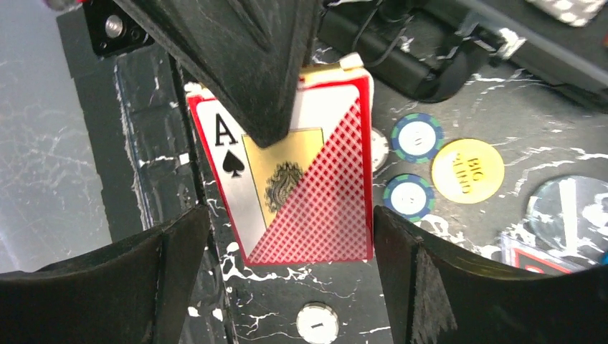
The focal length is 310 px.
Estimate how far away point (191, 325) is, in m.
0.336
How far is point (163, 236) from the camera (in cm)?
10.2
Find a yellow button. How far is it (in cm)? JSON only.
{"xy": [467, 170], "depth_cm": 23.8}
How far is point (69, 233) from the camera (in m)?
0.363
